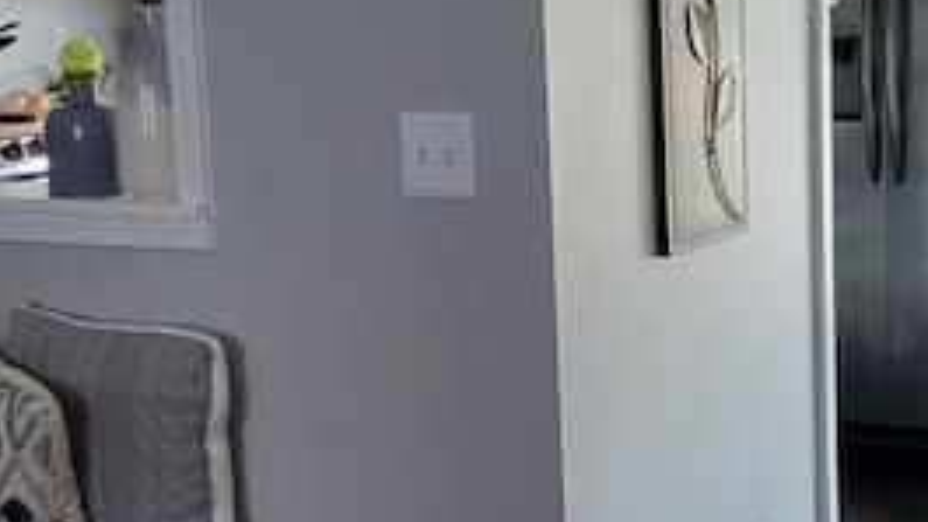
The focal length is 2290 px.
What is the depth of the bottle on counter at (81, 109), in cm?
374.2
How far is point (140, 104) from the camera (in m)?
3.633
